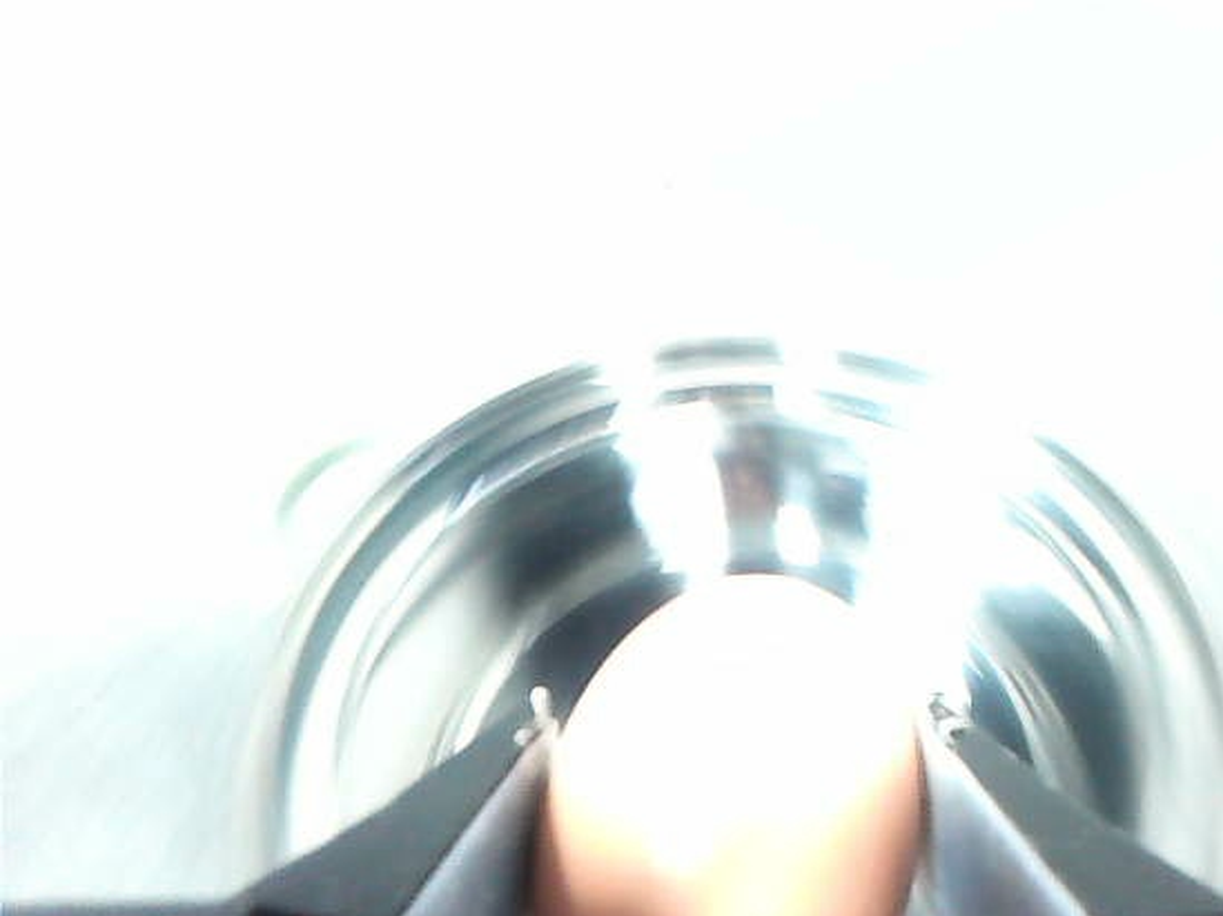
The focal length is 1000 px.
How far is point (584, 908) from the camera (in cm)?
10.5
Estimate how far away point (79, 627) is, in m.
0.393
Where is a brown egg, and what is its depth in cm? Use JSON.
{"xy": [729, 827], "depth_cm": 10.1}
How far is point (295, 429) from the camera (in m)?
0.437
